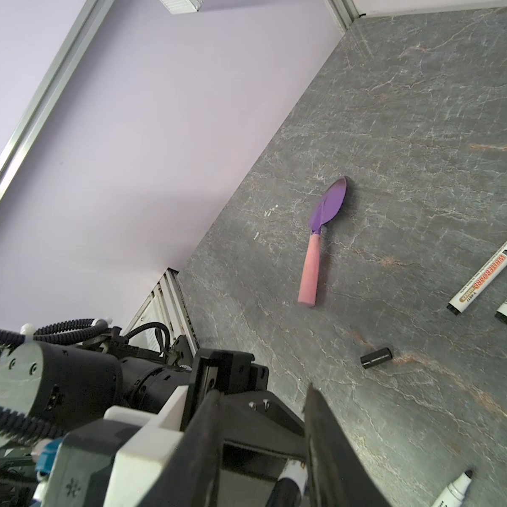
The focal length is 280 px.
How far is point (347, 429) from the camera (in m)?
0.330
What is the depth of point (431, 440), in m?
0.276
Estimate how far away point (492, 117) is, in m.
0.348
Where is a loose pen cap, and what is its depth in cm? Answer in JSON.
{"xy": [377, 358], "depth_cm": 32.4}
